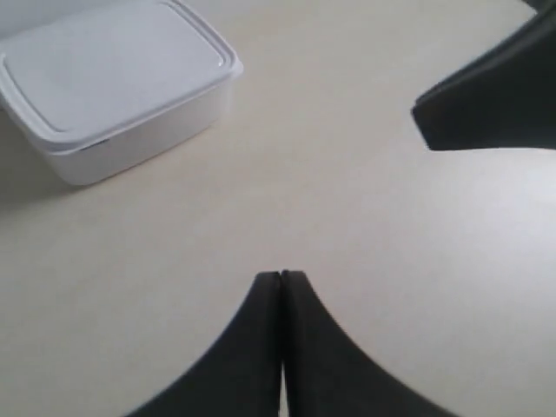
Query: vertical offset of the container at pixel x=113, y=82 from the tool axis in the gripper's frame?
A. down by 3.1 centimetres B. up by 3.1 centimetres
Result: B
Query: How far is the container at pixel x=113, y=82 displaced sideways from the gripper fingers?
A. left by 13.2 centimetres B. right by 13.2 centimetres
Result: A
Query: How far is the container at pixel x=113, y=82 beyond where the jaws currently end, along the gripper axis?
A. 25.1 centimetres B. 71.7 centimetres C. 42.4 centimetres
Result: A
